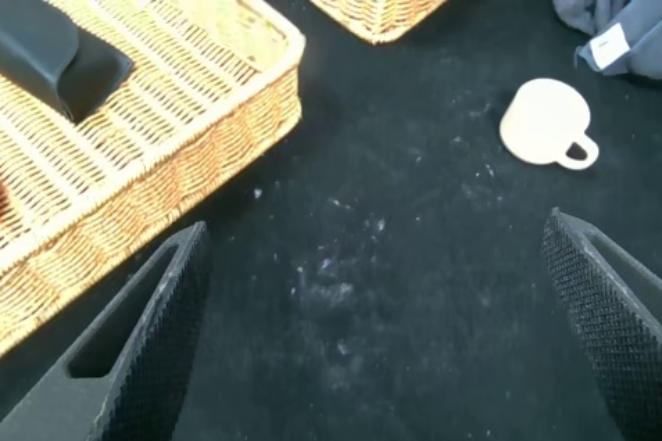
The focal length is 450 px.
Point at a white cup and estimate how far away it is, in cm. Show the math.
Pixel: (546, 122)
Edge pixels: (546, 164), (557, 80)
Size in pixels = √((557 − 546)² + (164 − 80)²) = 85 px
Real size ≈ 6.4 cm
Distance from the camera = focal length × real size ÷ size in pixels = 450 × 6.4 ÷ 85 = 33.9 cm
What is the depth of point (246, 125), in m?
0.302
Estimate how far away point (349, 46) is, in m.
0.393
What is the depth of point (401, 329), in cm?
28.8
